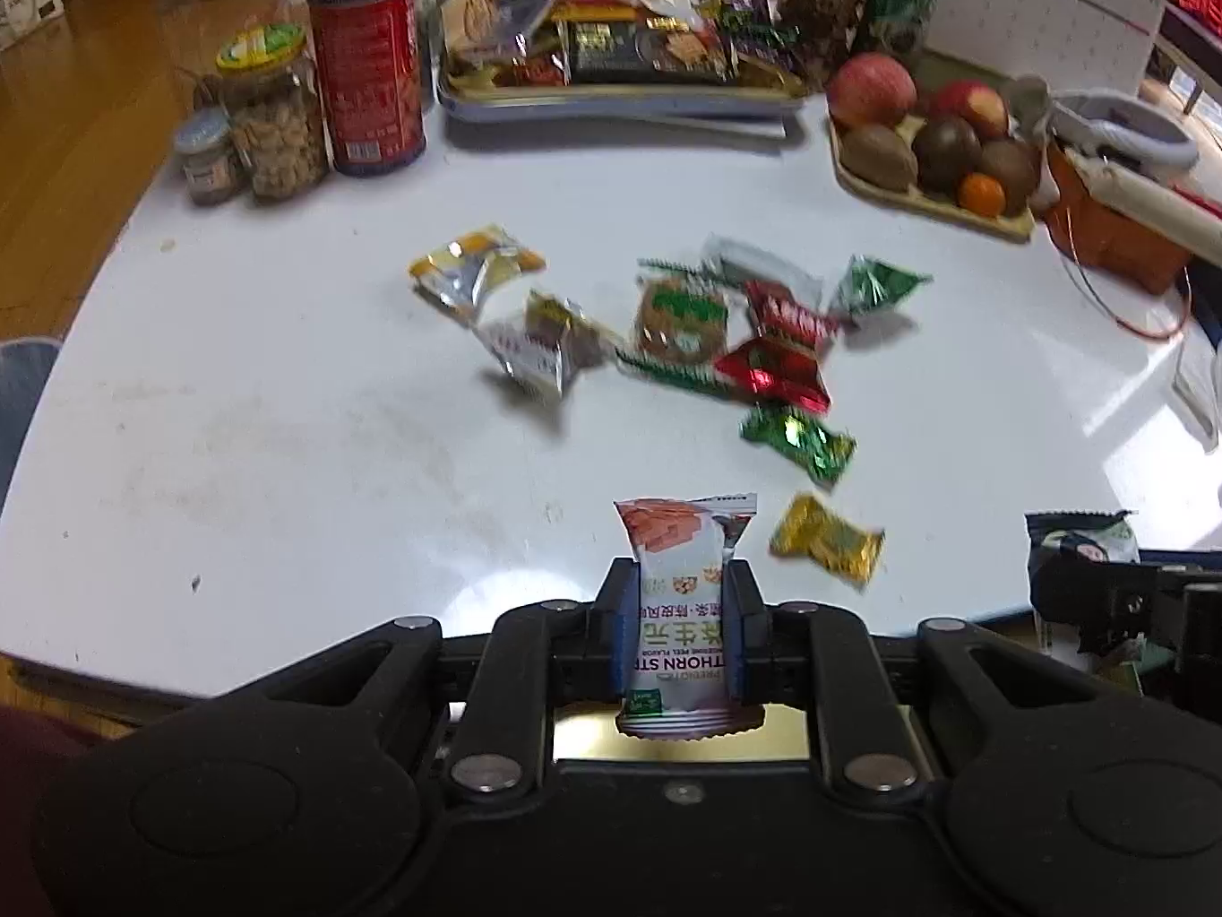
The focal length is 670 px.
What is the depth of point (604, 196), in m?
0.452
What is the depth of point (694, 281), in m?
0.385
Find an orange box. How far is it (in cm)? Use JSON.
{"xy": [1119, 238], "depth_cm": 49.5}
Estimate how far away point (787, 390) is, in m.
0.357
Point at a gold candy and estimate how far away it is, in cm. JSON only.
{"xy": [825, 540], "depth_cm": 31.5}
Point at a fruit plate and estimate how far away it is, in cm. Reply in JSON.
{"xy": [998, 226], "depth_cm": 50.4}
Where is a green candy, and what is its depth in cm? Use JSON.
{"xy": [798, 443], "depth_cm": 34.9}
